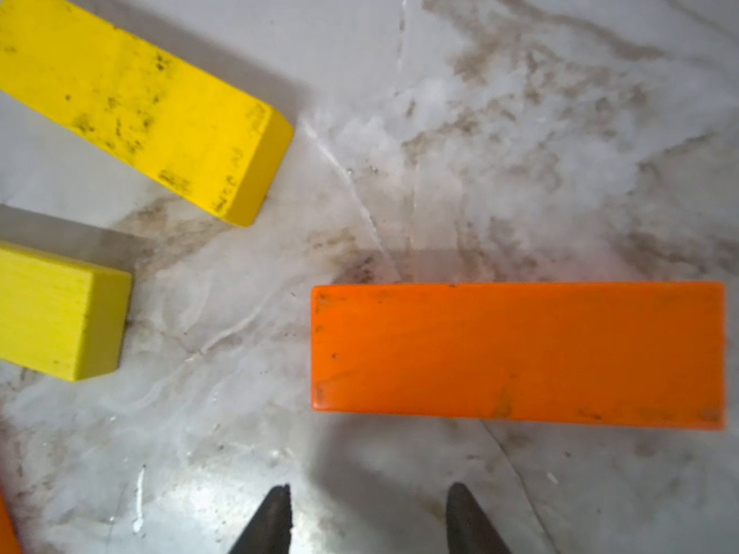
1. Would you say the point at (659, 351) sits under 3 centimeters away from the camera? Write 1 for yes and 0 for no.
0
